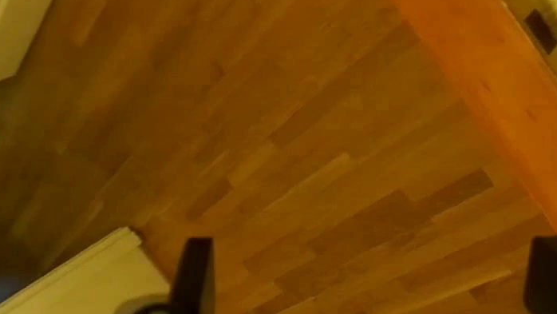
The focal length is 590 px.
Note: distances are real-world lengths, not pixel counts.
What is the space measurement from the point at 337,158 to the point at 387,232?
0.256 m

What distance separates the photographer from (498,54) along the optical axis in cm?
43.2

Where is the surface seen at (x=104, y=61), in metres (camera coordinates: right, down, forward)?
(-0.610, -0.331, 2.047)

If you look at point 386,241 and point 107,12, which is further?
point 107,12

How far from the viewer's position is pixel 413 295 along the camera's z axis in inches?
67.02

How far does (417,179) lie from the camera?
1.553 metres

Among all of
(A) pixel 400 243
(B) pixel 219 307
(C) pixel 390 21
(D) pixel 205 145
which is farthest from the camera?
(B) pixel 219 307

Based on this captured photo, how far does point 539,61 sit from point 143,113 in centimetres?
174.6

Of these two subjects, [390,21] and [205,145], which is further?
[205,145]

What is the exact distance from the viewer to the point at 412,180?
5.129 ft

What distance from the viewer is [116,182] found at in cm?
229.0

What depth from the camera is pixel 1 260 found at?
10.519ft

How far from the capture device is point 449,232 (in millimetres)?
1566

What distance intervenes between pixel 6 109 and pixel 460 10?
246.5 cm

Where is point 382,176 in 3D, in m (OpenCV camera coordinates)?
(0.283, 0.053, 1.603)

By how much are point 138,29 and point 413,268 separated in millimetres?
1131

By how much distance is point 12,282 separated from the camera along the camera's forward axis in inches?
127.14

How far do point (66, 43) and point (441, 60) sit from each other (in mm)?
1927

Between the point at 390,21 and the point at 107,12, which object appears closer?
the point at 390,21

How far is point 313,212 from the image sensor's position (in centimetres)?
177.8

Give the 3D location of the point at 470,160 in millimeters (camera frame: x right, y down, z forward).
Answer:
(474, 11, 1461)

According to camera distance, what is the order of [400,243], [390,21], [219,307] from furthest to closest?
[219,307] > [400,243] > [390,21]

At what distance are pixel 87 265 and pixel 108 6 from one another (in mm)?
929
